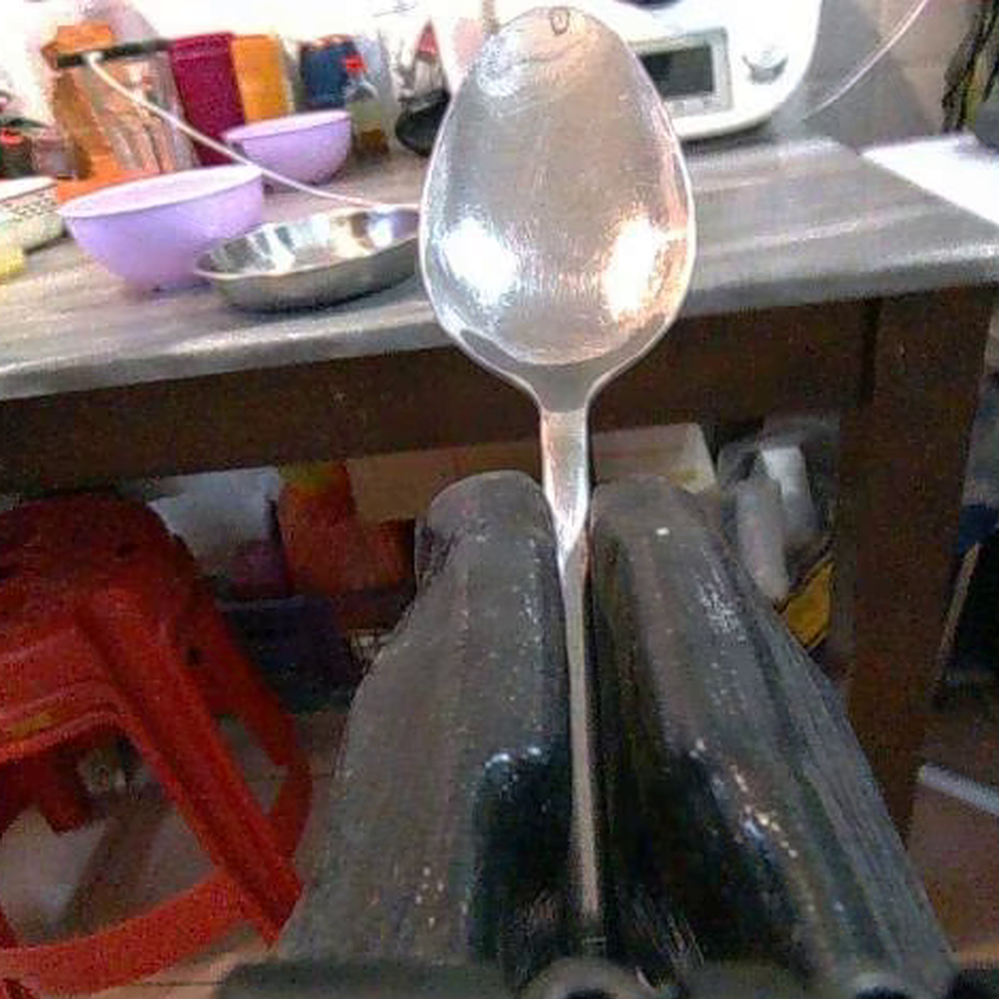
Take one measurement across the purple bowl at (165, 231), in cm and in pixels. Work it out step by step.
Actual size ≈ 12.1 cm
Endpoints: (81, 247), (261, 214)
Size in pixels = √((261 − 81)² + (247 − 214)²) = 183 px
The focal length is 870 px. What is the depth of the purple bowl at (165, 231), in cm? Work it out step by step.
Depth = focal length × actual size / size in pixels = 870 × 12.1 / 183 = 57.5 cm
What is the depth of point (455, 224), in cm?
11.9
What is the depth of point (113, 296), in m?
0.62
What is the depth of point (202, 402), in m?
0.52
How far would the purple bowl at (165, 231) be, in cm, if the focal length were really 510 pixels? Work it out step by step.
Depth = focal length × actual size / size in pixels = 510 × 12.1 / 183 = 33.7 cm
